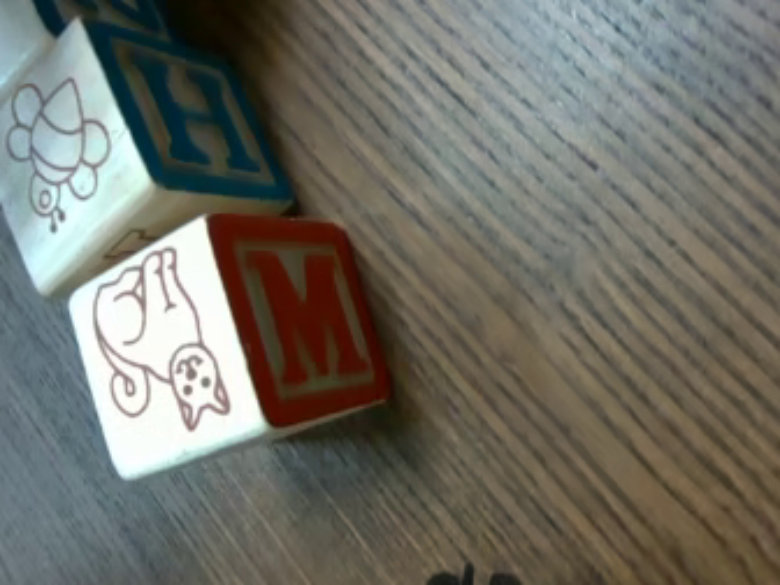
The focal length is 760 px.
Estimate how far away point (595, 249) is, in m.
0.10
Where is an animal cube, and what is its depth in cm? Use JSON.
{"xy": [233, 356], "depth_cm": 9.5}
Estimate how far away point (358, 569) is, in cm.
12.6
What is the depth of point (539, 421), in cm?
10.9
